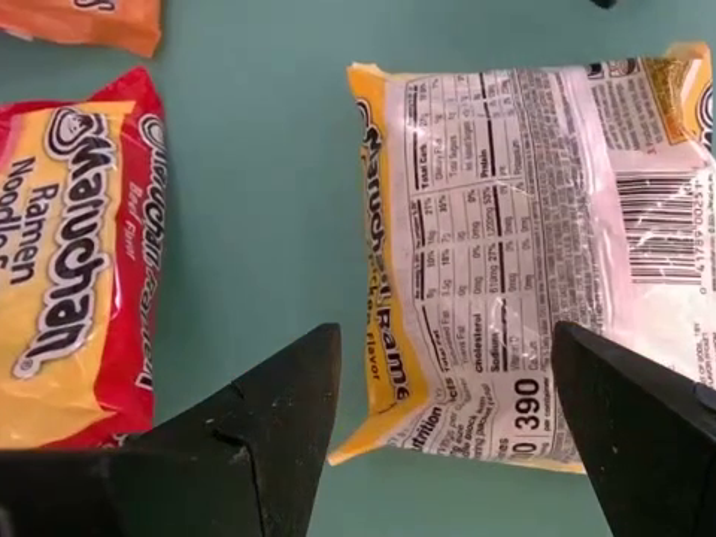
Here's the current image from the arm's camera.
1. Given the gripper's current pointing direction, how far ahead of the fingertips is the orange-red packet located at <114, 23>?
The forward offset of the orange-red packet located at <114, 23> from the gripper's fingertips along the gripper's axis is 10.3 cm.
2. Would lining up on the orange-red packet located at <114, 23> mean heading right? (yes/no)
no
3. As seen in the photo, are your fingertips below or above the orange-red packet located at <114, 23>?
In the photo, the fingertips are below the orange-red packet located at <114, 23>.
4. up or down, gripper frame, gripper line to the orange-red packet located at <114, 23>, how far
According to the wrist camera, the orange-red packet located at <114, 23> sits relative to the claw's center line at 7.9 cm up.
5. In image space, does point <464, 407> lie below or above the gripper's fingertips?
In the photo, point <464, 407> is below the gripper's fingertips.
